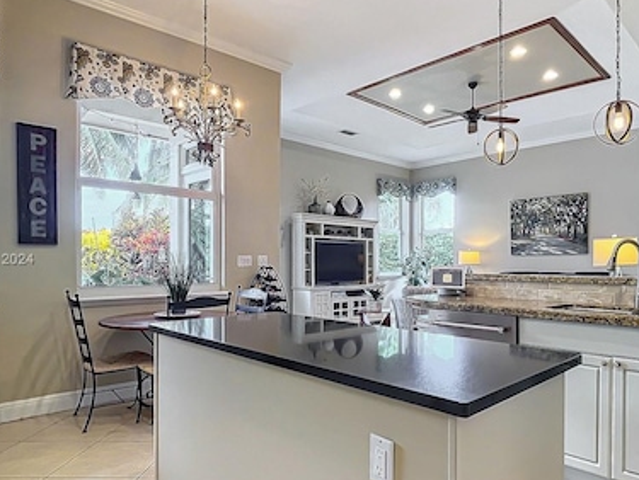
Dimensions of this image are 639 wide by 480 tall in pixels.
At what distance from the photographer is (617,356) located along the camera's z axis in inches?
83.9

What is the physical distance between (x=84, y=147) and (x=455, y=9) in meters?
3.12

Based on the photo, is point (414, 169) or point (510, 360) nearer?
point (510, 360)

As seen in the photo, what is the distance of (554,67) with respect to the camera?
4.61 m

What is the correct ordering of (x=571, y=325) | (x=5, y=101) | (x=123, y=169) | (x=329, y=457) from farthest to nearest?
(x=123, y=169) > (x=5, y=101) > (x=571, y=325) > (x=329, y=457)

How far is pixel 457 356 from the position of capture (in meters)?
1.36

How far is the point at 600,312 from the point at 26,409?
3826 mm

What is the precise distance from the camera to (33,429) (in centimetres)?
332

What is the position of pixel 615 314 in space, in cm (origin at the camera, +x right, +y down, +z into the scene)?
(153, 38, 231)

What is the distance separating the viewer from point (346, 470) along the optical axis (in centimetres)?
118

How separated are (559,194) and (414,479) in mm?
6876

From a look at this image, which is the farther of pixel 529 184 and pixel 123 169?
pixel 529 184

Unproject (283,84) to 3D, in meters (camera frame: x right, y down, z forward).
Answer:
(-0.36, -1.71, 5.41)

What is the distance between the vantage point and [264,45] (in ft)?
14.8

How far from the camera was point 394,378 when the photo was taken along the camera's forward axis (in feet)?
3.62

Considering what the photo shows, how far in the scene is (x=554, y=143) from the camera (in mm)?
7004

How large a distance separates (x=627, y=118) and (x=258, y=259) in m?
3.36

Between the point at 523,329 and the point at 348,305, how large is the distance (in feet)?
15.2

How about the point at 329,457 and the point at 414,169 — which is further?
the point at 414,169

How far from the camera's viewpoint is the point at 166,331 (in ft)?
6.36

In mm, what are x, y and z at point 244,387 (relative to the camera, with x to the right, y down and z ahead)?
(-234, 479, 1554)

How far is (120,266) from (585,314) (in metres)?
3.52

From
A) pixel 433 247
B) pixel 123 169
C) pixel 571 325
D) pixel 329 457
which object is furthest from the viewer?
pixel 433 247
